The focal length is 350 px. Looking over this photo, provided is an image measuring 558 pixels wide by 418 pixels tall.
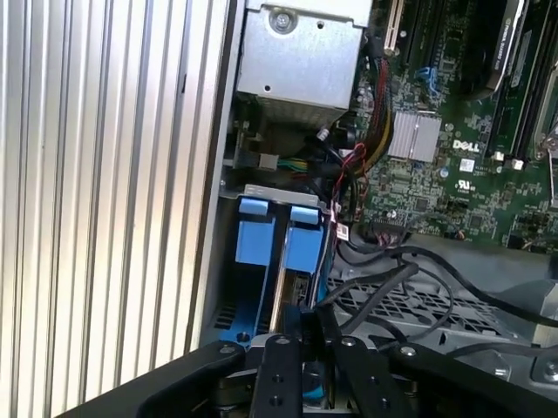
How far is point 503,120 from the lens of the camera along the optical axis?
0.32m

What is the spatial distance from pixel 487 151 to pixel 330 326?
0.987 feet

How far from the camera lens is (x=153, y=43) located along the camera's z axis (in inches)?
13.33

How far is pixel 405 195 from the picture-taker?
342 millimetres

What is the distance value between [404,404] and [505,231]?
34.6 centimetres

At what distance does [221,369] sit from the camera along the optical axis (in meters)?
0.09

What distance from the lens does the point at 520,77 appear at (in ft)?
1.00

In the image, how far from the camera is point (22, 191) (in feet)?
1.16

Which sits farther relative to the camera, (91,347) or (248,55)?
(91,347)

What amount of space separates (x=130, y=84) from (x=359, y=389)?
1.168 feet

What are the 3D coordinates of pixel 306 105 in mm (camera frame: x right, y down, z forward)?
(16, -61, 196)

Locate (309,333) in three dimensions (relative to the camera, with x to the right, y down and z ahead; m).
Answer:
(0.012, 0.046, 0.133)

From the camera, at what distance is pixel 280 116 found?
25.9 centimetres

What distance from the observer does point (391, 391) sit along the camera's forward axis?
7.6 cm

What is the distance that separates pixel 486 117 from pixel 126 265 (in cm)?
39.1

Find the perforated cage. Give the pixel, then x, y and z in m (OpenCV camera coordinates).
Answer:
[418,307], at (0.129, 0.087, 0.316)

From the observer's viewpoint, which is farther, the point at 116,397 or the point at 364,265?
the point at 364,265

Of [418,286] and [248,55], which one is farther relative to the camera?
[418,286]

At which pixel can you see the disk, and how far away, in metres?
[278,287], 0.220 metres
